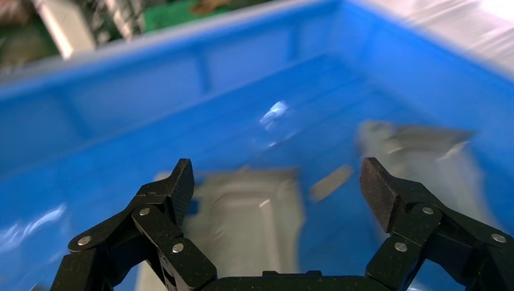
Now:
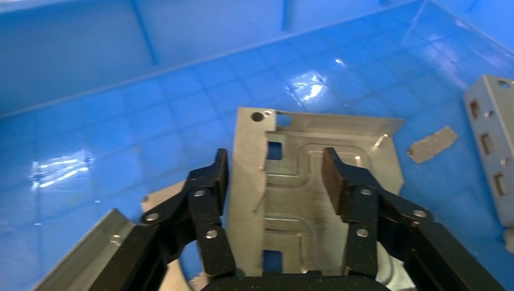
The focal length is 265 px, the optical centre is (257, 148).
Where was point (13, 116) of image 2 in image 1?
out of view
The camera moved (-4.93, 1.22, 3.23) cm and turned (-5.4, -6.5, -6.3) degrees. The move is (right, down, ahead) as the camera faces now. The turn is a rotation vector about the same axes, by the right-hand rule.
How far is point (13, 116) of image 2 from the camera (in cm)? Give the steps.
Same point in image 1: out of view, so can't triangulate
Depth by eye ≈ 26.2 cm
